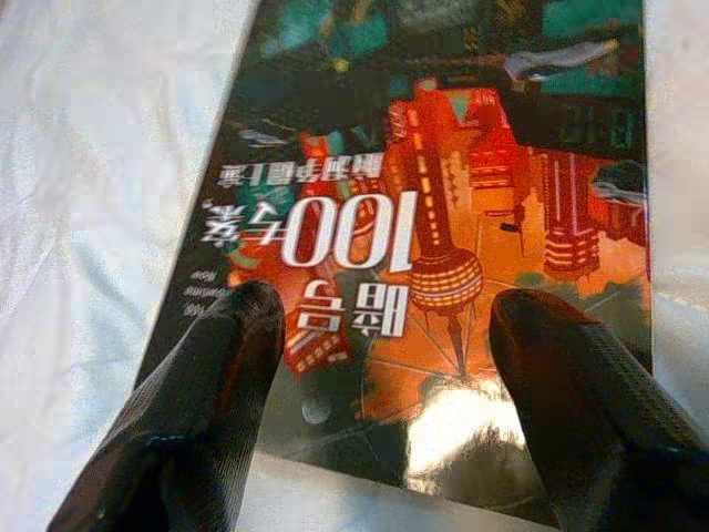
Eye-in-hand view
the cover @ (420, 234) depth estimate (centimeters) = 12.8
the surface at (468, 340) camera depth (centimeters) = 11.1
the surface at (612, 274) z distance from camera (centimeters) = 10.4
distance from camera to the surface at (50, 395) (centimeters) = 18.5
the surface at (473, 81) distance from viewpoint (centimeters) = 13.9
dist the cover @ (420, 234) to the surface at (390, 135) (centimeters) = 3.8
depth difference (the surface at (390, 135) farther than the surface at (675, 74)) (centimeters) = 3.0
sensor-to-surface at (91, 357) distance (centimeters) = 18.4
